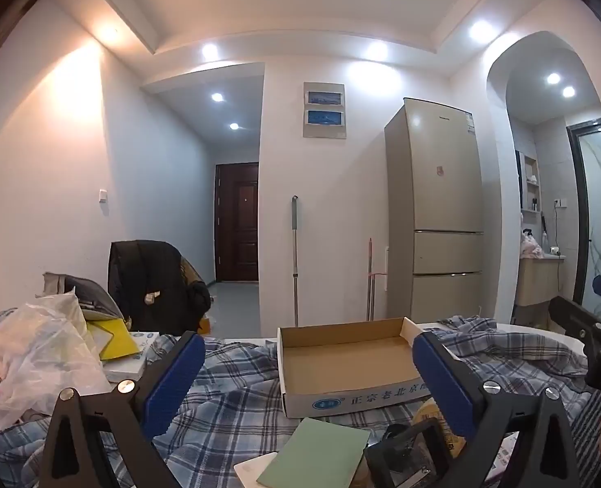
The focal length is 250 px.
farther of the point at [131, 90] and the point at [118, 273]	point at [131, 90]
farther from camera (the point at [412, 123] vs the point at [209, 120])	point at [209, 120]
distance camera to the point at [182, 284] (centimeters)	134
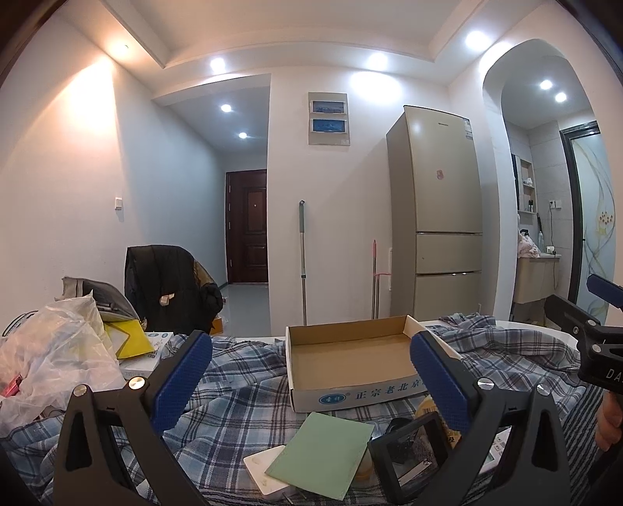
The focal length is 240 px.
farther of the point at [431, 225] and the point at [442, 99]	point at [442, 99]
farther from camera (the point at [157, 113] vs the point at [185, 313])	point at [157, 113]
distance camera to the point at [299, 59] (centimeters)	149
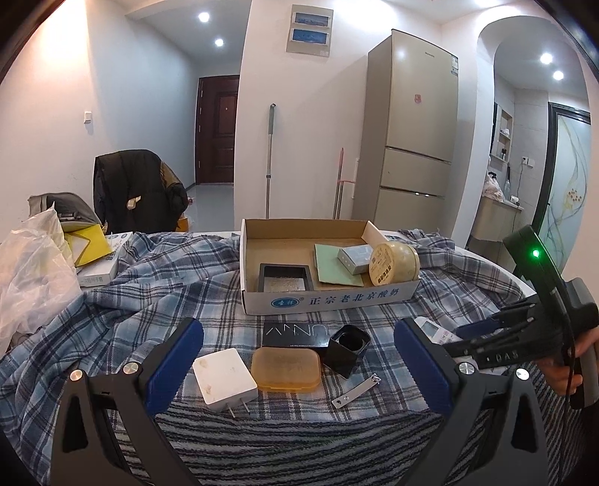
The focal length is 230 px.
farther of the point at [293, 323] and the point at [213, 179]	point at [213, 179]
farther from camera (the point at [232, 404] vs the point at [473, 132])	point at [473, 132]
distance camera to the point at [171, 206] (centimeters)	125
